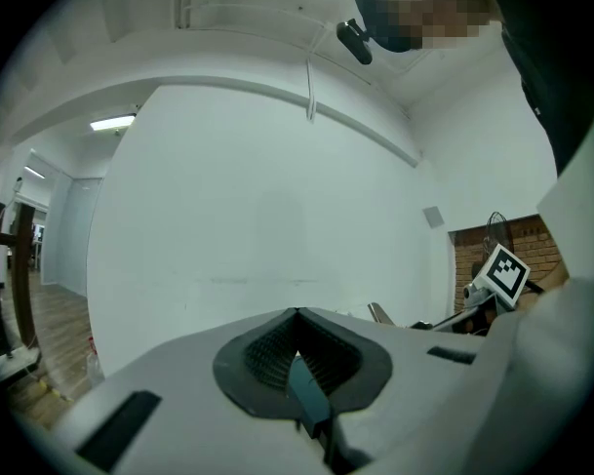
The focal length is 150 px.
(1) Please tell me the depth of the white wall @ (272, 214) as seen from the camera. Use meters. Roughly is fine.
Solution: 0.63 m.
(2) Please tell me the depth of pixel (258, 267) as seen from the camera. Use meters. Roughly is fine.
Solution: 0.58 m.
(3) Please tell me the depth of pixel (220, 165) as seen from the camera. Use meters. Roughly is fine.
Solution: 0.58 m.
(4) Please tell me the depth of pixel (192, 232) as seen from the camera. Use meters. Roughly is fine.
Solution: 0.51 m.
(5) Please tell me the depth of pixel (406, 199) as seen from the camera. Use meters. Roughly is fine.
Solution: 1.05 m.
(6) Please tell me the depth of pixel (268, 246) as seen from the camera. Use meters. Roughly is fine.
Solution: 0.61 m.
